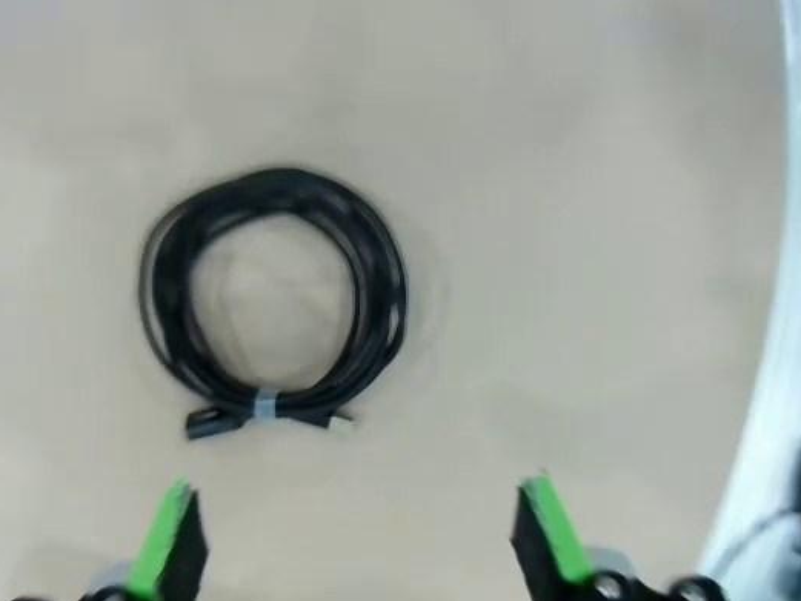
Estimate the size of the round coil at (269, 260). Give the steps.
Physical size ≈ 13.0 cm
Opposite edges: (262, 171), (283, 419)
Apparent size = √((283 - 262)² + (419 - 171)²) = 249 px
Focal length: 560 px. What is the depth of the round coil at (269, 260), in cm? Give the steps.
Distance = focal length × physical size / apparent size = 560 × 13.0 / 249 = 29.2 cm
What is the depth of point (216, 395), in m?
0.287
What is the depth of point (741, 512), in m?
0.480
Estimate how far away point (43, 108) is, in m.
0.279
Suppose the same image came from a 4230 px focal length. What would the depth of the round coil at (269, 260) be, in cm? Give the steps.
Distance = focal length × physical size / apparent size = 4230 × 13.0 / 249 = 220.8 cm
